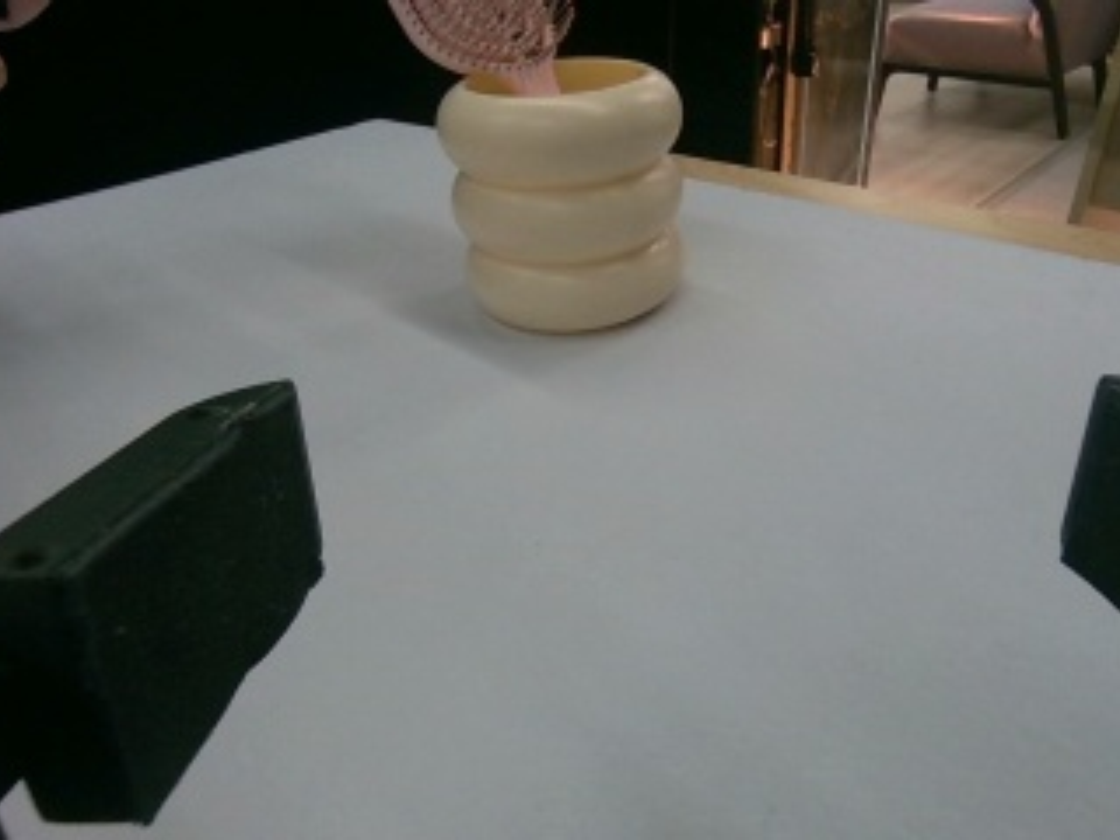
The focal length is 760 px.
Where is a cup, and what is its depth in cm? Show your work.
Pixel: (561, 194)
Opposite edges: (453, 194), (680, 194)
Size in the image = 680 − 453 = 227 px
Real size ≈ 9.7 cm
Depth = focal length × real size ÷ size in the image = 760 × 9.7 ÷ 227 = 32.5 cm
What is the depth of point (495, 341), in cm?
33.9
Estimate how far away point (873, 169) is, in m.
2.71
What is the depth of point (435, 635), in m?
0.20
